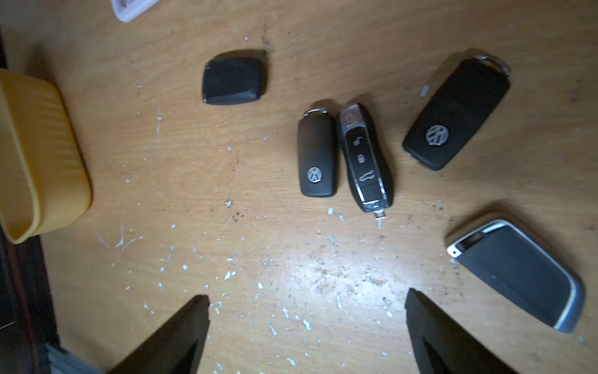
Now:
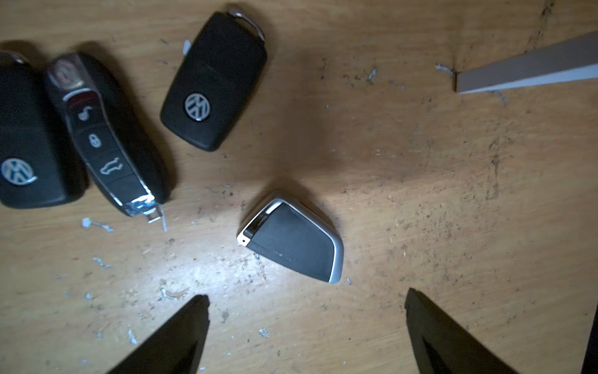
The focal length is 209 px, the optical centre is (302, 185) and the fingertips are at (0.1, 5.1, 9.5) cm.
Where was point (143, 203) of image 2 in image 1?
[378, 205]
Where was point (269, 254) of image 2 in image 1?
[481, 273]
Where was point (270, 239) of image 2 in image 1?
[484, 258]
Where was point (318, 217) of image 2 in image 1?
[550, 250]
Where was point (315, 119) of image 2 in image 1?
[556, 143]
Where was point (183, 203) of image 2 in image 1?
[397, 209]
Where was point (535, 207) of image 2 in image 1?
out of view
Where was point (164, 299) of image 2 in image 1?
[367, 281]
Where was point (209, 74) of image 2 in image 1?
[454, 108]
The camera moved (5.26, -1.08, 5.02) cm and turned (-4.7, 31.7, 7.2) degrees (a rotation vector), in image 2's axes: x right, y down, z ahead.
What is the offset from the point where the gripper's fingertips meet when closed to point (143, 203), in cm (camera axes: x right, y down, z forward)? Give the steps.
Match in image 1: (378, 205)
Lens distortion: small
Corrected for the turn = (378, 205) rotated by (4.7, -31.7, -7.2) degrees = (260, 185)
Shift in x = 260 − 143 = 117 px
Pixels from centre = 260 − 302 = -42 px
Depth = (focal length × move right − pixels from centre × move ahead) ÷ shift = (209 × 5.26 − (-42) × 5.02) ÷ 117 = (1099.34 − (-210.84)) ÷ 117 = 1310.18 ÷ 117 = 11.2 cm
Right of the camera = (x − centre x) × depth ÷ focal length = (143 − 302) × 11.2 ÷ 209 = -8.5 cm
Down from the camera = (y − centre y) × depth ÷ focal length = (203 − 185) × 11.2 ÷ 209 = 1.0 cm
Offset = (right, down, depth) − fingertips = (-8.5, 1.0, 11.2) − (0.1, 5.1, 9.5) = (-8.6, -4.1, 1.7) cm
Between the fingers? no
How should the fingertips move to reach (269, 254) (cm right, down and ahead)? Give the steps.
Match in image 1: (481, 273)
Lens distortion: small
Corrected for the turn = (481, 273) rotated by (4.7, -31.7, -7.2) degrees = (339, 224)
Shift in x = 339 − 269 = 70 px
Pixels from centre = 339 − 302 = 37 px
Depth = (focal length × move right − pixels from centre × move ahead) ÷ shift = (209 × 5.26 − 37 × 5.02) ÷ 70 = (1099.34 − 185.74) ÷ 70 = 913.6 ÷ 70 = 13.1 cm
Right of the camera ≈ -2.0 cm
Down from the camera ≈ 4.0 cm
Offset = (right, down, depth) − fingertips = (-2.0, 4.0, 13.1) − (0.1, 5.1, 9.5) = (-2.1, -1.1, 3.6) cm
Between the fingers? no
